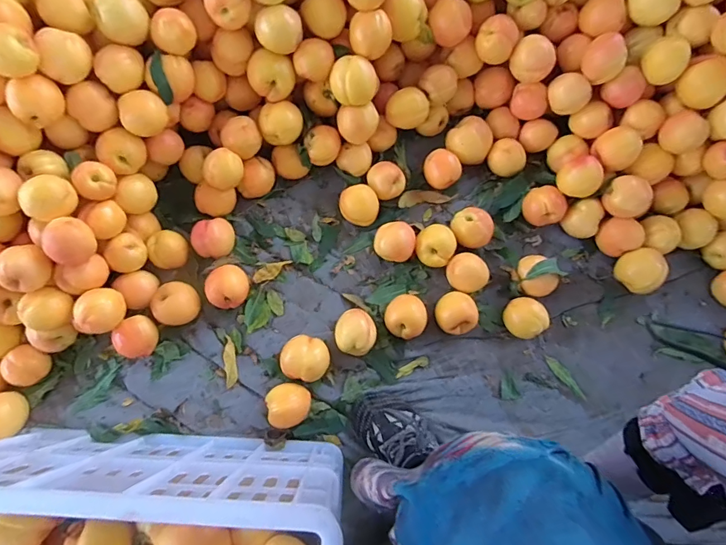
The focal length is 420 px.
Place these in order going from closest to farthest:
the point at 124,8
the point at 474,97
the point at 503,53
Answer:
the point at 124,8, the point at 503,53, the point at 474,97

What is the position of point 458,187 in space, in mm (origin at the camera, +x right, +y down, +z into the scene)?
(165, -147, 739)

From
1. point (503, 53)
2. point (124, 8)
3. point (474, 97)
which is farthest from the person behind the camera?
point (474, 97)

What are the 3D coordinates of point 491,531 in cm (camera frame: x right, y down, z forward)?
(5.5, 11.1, 18.1)

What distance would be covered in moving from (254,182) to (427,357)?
0.40 meters

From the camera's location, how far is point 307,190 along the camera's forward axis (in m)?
0.73

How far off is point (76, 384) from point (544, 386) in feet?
2.41

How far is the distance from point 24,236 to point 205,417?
1.227ft

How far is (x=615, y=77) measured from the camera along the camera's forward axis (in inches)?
25.92

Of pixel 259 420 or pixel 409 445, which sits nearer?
pixel 409 445

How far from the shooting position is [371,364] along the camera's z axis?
2.199 ft

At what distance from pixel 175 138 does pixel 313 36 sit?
0.26 metres

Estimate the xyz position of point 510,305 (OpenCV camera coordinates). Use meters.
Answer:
(0.234, 0.052, 0.675)

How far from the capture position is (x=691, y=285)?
71.2 centimetres

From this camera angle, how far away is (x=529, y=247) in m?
0.72

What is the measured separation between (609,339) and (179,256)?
705 millimetres

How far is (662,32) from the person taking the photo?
0.66m

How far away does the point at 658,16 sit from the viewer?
64.4 centimetres

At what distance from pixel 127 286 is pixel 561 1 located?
800 millimetres

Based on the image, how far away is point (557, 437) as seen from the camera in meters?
0.66

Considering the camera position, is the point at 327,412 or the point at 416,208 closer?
the point at 327,412

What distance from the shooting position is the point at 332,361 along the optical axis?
67.2 centimetres
